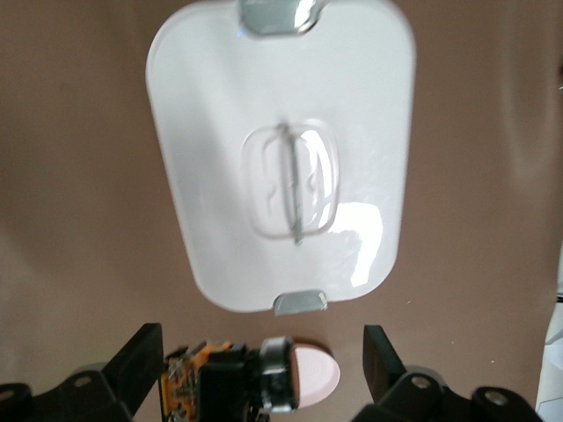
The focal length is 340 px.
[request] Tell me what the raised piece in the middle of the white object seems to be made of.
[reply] It seems to be made of clear plastic.
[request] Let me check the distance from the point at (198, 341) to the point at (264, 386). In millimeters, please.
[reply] approximately 485 millimeters
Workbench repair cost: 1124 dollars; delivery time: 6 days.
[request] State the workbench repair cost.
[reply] The workbench repair cost is 1124 dollars.
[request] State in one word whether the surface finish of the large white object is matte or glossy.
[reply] Glossy
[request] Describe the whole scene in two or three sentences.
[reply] A white rounded rectangular object with a clear handle-like piece in its middle and grey clips at two ends lies on a brown surface. A pink rounded object is partly hidden behind a device with an orange circuit board at the bottom. Black gripper parts reach in from both lower corners, and something whitish shows at the right edge.
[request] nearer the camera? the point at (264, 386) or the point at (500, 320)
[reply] the point at (264, 386)
